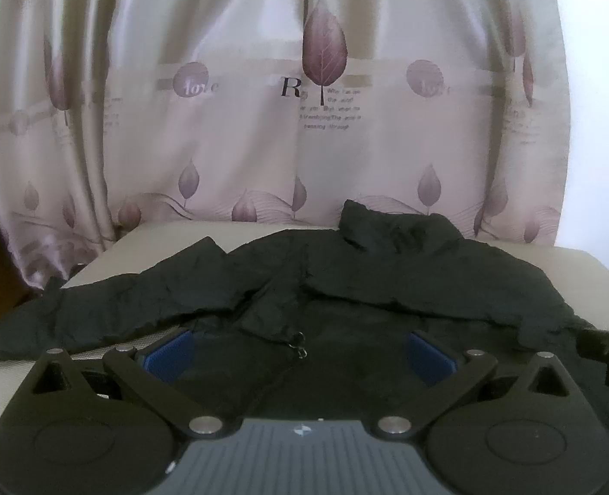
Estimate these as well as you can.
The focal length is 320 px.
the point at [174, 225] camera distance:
0.722 metres
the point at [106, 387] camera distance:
0.078 metres
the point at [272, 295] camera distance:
0.431 metres
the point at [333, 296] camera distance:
0.432 metres
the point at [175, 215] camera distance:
0.744 metres
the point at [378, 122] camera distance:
0.604 metres
